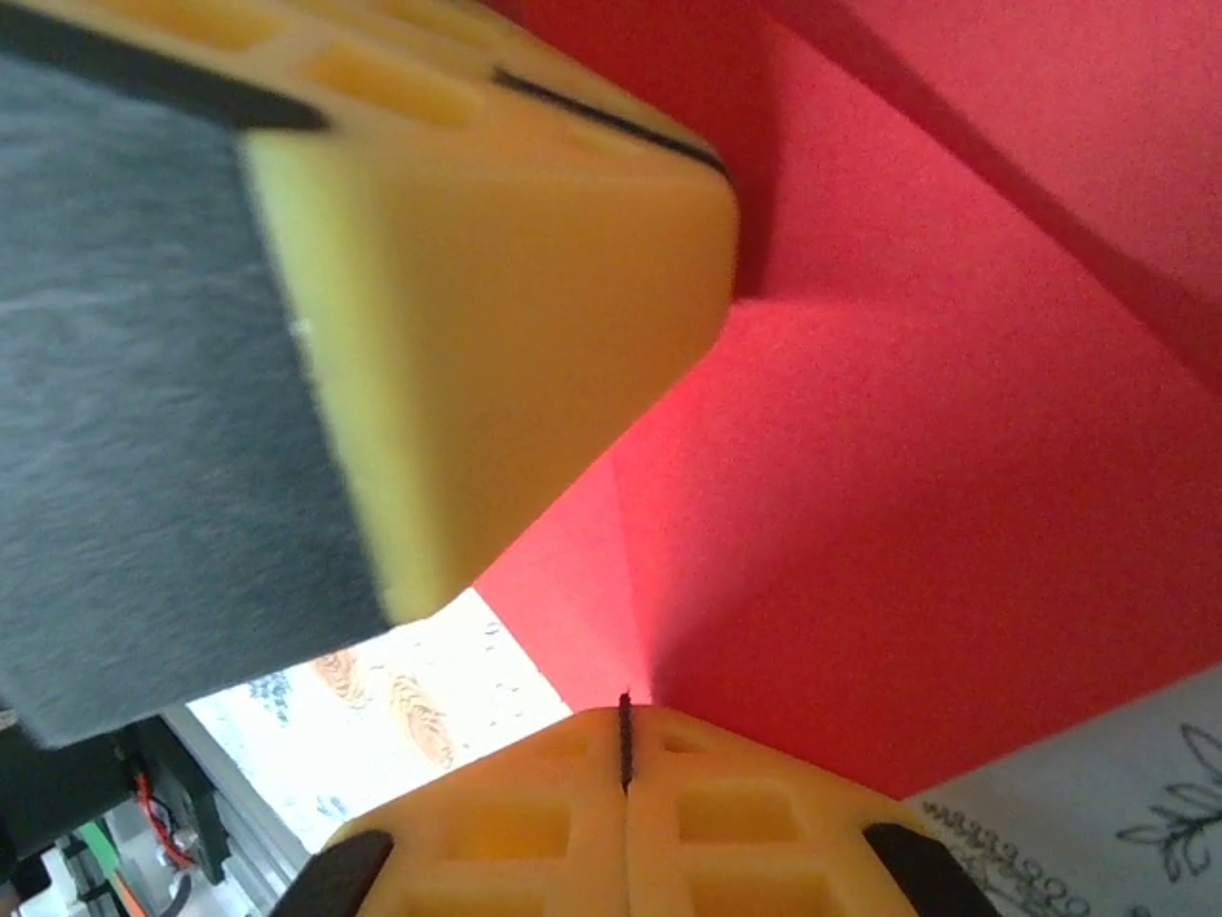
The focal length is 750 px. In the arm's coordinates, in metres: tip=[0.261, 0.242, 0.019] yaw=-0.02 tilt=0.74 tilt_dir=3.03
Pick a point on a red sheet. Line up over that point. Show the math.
Red sheet: at (909, 535)
Going straight down, the gripper lands at: (673, 703)
Error right in the picture ≈ 0.027 m
Error up in the picture ≈ 0.035 m
Picture right, in the arm's axes = (cos(yaw), sin(yaw)) = (cos(-0.02), sin(-0.02)) = (1.000, -0.020)
Picture up, in the arm's axes = (-sin(yaw), cos(yaw)) = (0.020, 1.000)
Move = error right × picture right + error up × picture up = 0.027 × (1.000, -0.020) + 0.035 × (0.020, 1.000) = (0.028, 0.034) m
Target = tip + move = (0.261, 0.242) + (0.028, 0.034) = (0.289, 0.276) m
Distance to move = √(0.028² + 0.034²) = 0.044 m
Lined up to begin with (within 0.02 m)? 0.044 ≥ 0.02, so no
